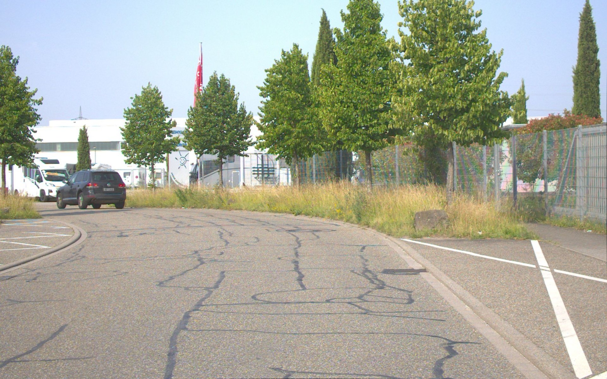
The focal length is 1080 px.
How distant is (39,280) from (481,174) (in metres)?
17.8

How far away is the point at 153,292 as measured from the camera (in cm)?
1310

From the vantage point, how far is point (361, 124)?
96.9 ft

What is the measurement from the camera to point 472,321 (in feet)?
35.2

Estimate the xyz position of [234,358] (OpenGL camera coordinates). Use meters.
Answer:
(-0.54, -1.38, -8.69)

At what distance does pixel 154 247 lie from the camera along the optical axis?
20771 millimetres

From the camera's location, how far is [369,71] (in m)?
29.8

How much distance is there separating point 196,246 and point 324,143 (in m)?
17.7

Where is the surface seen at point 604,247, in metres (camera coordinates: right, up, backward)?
(4.96, -1.01, -17.75)

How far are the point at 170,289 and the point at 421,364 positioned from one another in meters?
5.49

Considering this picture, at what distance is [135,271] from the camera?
15973 millimetres

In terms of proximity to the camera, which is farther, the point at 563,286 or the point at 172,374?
the point at 563,286

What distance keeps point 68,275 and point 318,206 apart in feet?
61.0

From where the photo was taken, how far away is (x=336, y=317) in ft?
35.9

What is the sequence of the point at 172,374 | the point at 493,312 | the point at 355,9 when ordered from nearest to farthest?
the point at 172,374, the point at 493,312, the point at 355,9

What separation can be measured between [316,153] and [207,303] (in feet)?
86.2

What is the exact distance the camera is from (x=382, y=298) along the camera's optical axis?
41.4 ft

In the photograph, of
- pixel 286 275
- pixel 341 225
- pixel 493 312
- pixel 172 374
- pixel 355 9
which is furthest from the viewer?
pixel 355 9

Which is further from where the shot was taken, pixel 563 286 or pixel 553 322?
pixel 563 286

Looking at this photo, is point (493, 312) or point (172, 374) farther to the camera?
point (493, 312)

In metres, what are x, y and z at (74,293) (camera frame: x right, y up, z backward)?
(-2.80, -1.32, -13.38)

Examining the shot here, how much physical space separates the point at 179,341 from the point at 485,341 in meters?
2.70

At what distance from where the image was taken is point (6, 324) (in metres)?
10.9
